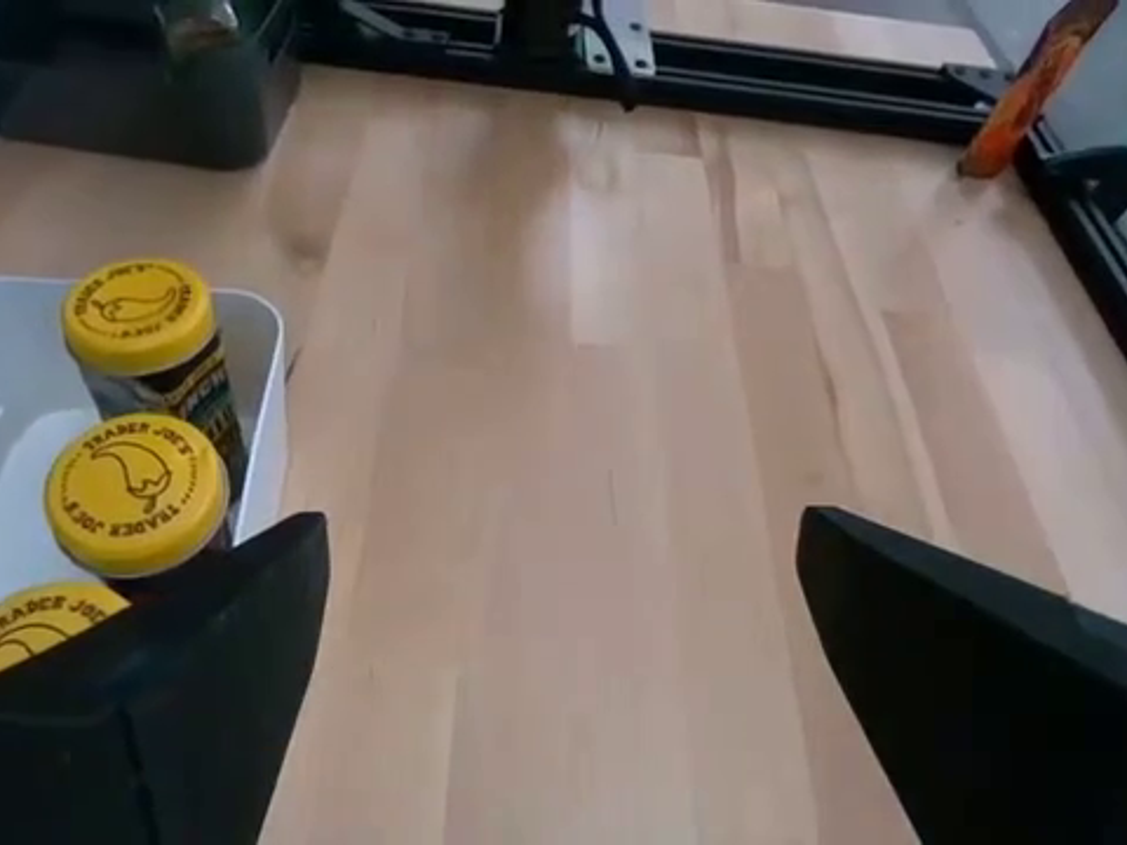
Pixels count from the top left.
Quick check: width of the yellow cap near [137, 308] in cm? Tell me briefly.

4.7 cm or so.

Looking at this photo, what's the depth of the yellow cap near [137, 308] in cm? Answer in a sentence.

It's 25.5 cm away.

Give me the depth of the yellow-capped spice jar near [137, 482]. (in cm) Tell me briefly.

Approximately 21.7 cm.

